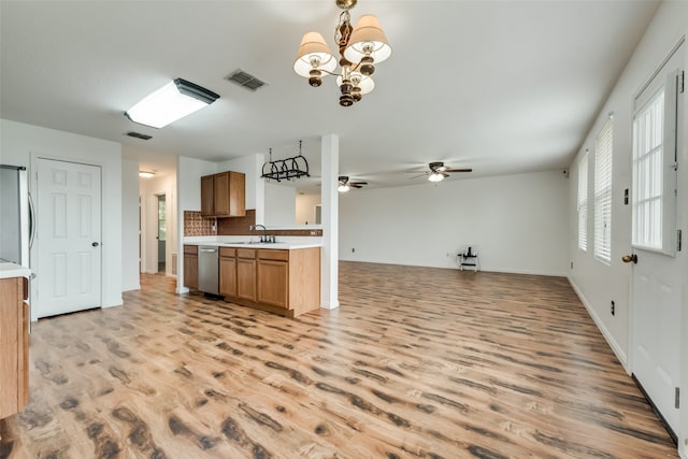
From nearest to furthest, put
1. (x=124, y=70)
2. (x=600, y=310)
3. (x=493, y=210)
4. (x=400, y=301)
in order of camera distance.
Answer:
(x=124, y=70) < (x=600, y=310) < (x=400, y=301) < (x=493, y=210)

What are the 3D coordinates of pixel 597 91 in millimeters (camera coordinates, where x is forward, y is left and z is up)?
(2889, -2496, 1357)

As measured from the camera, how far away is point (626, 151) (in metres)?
2.41

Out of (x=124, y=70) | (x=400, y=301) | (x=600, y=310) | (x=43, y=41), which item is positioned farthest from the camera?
(x=400, y=301)

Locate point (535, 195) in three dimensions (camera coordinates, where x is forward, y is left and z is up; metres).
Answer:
(7.10, -4.65, 0.83)

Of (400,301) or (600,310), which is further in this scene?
(400,301)

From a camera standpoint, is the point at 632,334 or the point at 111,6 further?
the point at 632,334

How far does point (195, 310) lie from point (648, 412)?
14.8 ft

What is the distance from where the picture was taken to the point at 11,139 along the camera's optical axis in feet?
11.7

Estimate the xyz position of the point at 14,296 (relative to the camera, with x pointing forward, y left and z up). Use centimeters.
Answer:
(165, 185, -37)

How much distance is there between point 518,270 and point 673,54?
6545 millimetres

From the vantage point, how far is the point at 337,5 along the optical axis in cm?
174

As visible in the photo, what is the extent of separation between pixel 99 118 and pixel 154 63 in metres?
1.77

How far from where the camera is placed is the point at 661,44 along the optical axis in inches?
71.0

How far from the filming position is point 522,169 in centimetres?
669

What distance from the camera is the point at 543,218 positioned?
23.1 feet

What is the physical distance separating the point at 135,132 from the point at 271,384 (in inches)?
152

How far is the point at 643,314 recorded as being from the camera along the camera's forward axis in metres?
2.00

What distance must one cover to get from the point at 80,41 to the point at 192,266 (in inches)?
142

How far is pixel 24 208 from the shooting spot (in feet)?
9.93

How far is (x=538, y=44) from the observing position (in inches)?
83.5

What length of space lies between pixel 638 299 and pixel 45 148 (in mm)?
6420

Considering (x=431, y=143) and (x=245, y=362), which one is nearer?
(x=245, y=362)
